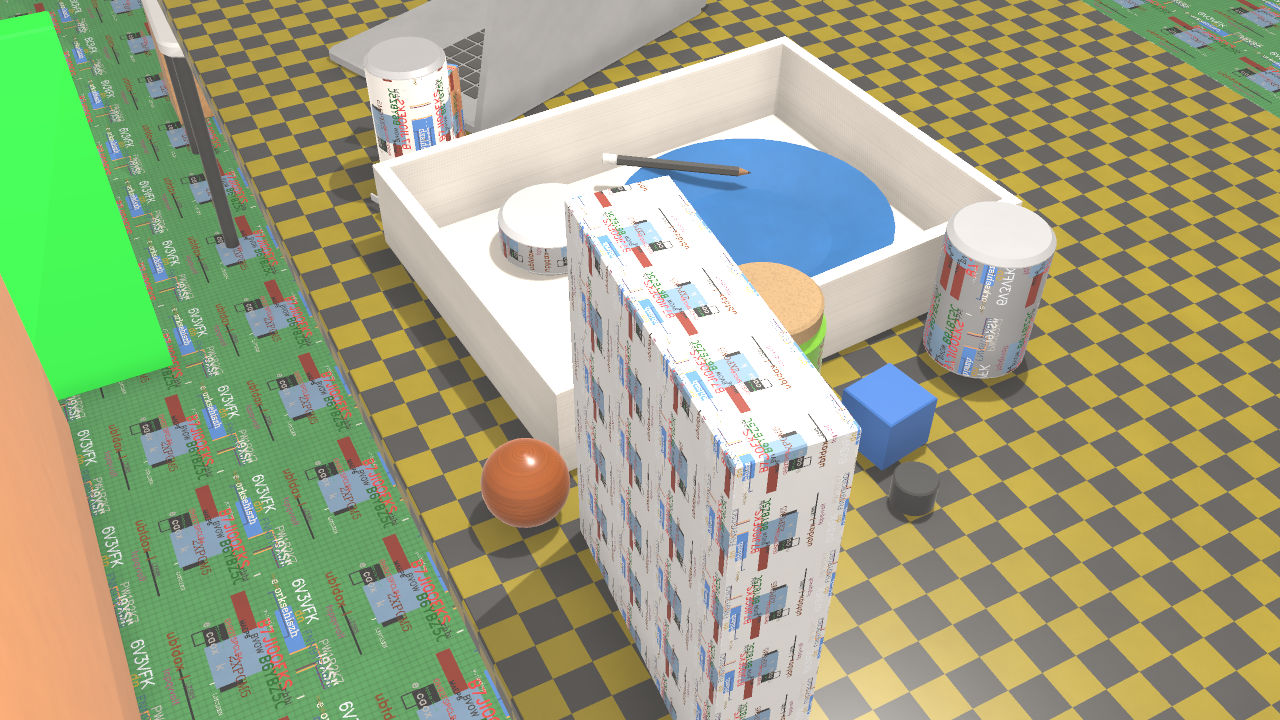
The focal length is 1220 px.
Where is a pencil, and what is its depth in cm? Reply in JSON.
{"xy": [673, 165], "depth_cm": 103.2}
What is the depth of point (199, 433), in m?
2.109
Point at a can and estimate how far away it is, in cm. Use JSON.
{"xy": [537, 228], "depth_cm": 95.4}
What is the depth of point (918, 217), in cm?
101.8
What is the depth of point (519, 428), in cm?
84.8
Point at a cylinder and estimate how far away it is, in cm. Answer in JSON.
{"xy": [914, 488], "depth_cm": 77.9}
